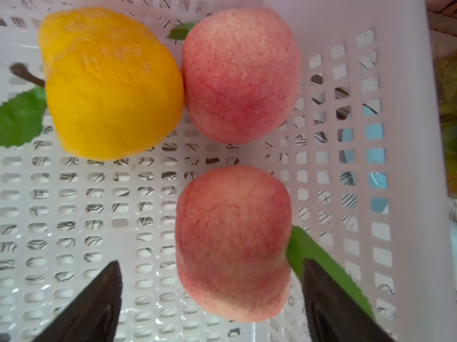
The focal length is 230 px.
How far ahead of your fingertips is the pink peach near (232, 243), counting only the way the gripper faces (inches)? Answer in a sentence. The remaining forward travel before the fingers are even with the pink peach near (232, 243) is 0.5 inches.
